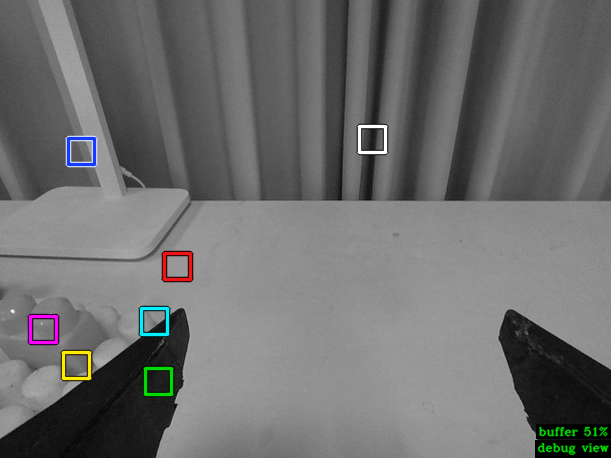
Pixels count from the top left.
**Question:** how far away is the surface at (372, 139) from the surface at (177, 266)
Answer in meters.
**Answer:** 0.327 metres

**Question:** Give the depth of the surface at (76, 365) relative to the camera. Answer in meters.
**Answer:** 0.274 metres

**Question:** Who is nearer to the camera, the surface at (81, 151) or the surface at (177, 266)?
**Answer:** The surface at (177, 266)

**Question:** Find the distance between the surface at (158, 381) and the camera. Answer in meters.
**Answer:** 0.081 metres

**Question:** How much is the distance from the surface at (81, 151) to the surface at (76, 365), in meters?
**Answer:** 0.425 metres

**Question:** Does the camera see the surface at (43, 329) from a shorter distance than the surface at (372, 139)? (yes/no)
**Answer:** Yes

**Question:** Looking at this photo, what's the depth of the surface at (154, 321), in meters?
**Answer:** 0.327 metres

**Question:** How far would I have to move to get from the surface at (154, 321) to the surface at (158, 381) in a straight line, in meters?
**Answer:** 0.268 metres

